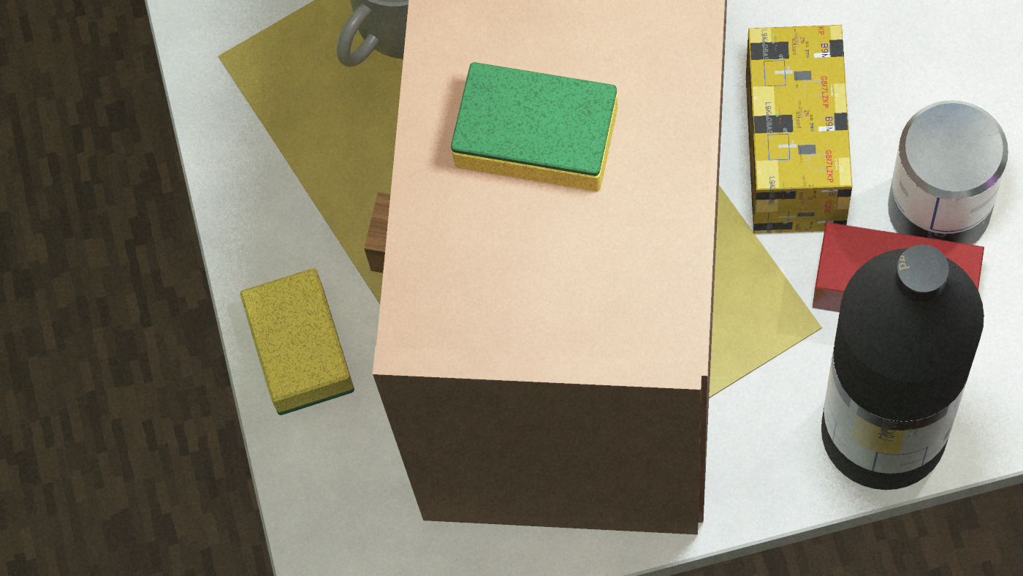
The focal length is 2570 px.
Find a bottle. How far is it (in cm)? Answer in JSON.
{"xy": [899, 366], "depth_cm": 156.1}
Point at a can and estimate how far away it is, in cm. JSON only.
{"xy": [948, 172], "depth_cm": 174.7}
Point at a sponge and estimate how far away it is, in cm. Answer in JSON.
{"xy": [297, 341], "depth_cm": 181.4}
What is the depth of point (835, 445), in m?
1.76
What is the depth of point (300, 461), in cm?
181.8
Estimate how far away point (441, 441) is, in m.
1.61
